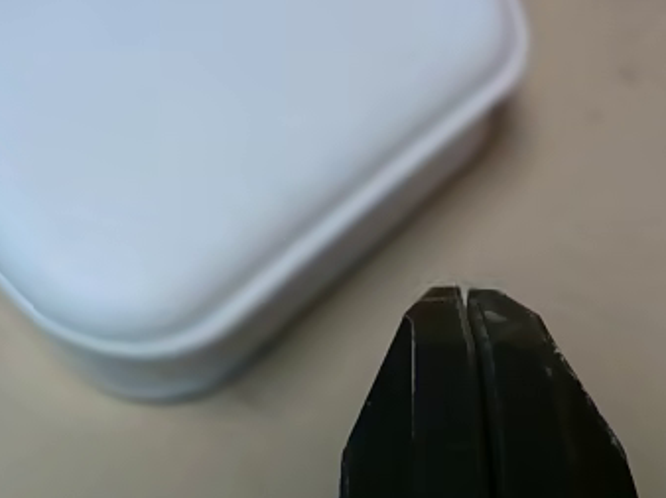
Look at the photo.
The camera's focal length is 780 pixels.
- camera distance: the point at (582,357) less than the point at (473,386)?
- No
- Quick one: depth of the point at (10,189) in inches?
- Approximately 4.3 inches
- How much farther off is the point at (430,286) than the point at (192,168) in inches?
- Approximately 0.9 inches
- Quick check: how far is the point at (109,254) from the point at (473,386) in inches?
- Approximately 2.0 inches
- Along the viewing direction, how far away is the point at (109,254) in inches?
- Approximately 4.2 inches
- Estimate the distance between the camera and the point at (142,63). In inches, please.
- Approximately 4.6 inches
